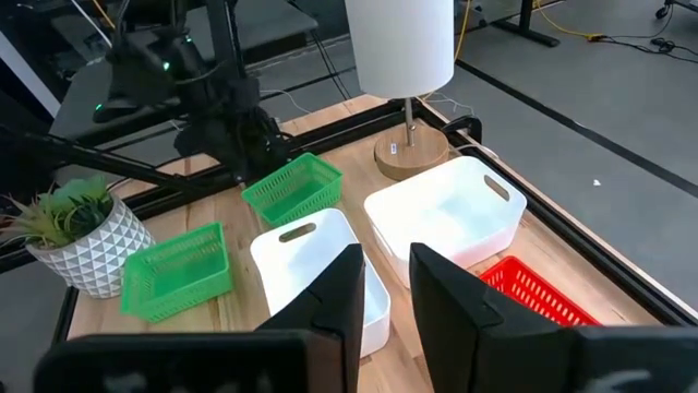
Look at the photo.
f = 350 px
Input: Determine whether pixel (621, 225) or pixel (602, 98) is closer to the camera.
(a) pixel (602, 98)
(b) pixel (621, 225)
Output: b
Input: Determine whether pixel (639, 280) or pixel (557, 127) is closer to the camera.
(a) pixel (639, 280)
(b) pixel (557, 127)
Output: a
Input: Determine whether pixel (117, 168) or pixel (135, 305) is closer to the camera.
(a) pixel (117, 168)
(b) pixel (135, 305)
Output: b
Input: What distance separates pixel (132, 218) from the camera?
(a) 44 in
(b) 22 in
Output: b
